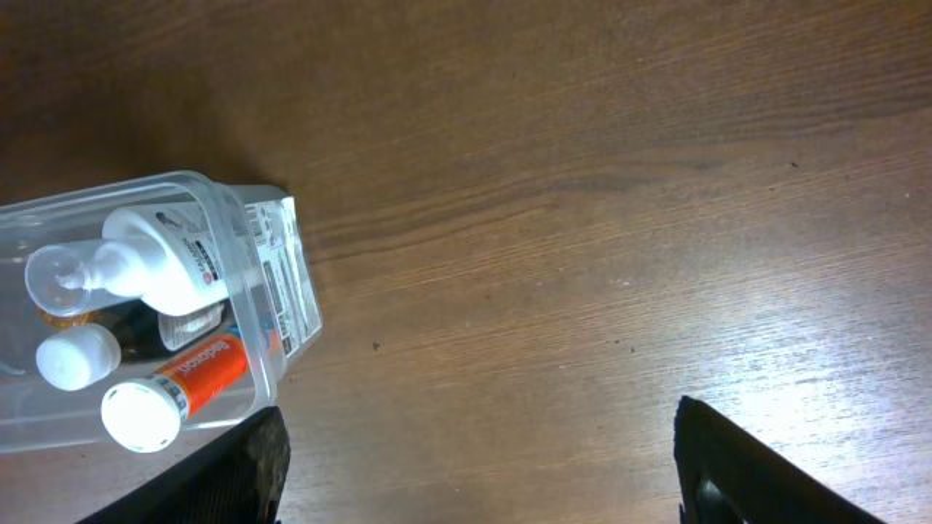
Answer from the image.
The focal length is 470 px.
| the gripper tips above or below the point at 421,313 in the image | below |
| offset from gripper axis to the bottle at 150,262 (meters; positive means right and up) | (-0.149, -0.023) |
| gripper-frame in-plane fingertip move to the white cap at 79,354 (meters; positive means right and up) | (-0.190, -0.067) |
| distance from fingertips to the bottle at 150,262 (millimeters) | 199 |
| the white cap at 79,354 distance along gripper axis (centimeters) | 11.8 |
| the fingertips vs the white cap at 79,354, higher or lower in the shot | lower |
